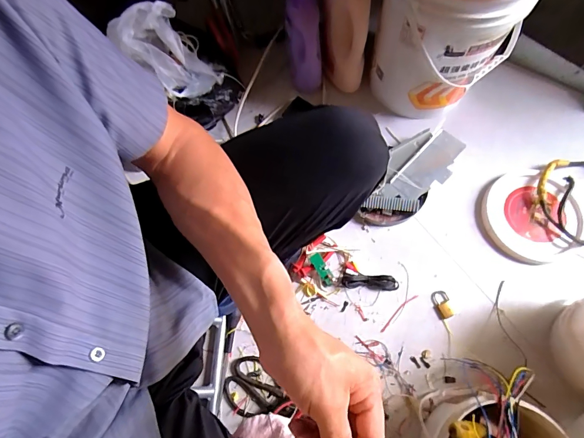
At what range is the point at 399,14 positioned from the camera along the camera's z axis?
2.372 ft

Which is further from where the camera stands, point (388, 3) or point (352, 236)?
point (352, 236)

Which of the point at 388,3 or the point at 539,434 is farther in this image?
the point at 388,3

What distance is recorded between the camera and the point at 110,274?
30.5 centimetres

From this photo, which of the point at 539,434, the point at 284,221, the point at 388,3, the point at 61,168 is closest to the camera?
the point at 61,168

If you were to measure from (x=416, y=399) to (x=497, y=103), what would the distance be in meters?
0.800

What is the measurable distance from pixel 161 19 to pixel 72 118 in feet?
2.025

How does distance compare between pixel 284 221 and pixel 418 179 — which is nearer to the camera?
pixel 284 221

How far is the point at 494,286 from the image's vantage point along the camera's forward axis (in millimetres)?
812

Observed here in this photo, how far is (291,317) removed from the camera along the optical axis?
0.301 m

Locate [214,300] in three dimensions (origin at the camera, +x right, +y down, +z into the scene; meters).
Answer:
(-0.100, 0.106, 0.470)

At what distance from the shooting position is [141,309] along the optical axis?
1.068 ft

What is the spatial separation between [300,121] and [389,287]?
0.503m

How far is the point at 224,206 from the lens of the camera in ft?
1.170

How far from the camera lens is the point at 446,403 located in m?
0.719

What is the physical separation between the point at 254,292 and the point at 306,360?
0.075 m

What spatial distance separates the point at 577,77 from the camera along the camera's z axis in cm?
94.9

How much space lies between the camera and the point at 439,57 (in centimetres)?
75.9

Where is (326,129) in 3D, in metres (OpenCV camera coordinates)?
(0.040, -0.103, 0.420)

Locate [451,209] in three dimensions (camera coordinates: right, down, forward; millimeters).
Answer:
(376, -21, 860)

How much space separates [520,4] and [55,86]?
744 mm

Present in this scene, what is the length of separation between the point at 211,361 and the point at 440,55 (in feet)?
2.620

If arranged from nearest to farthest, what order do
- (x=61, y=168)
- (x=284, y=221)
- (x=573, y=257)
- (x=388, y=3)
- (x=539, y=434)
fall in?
(x=61, y=168), (x=284, y=221), (x=539, y=434), (x=388, y=3), (x=573, y=257)
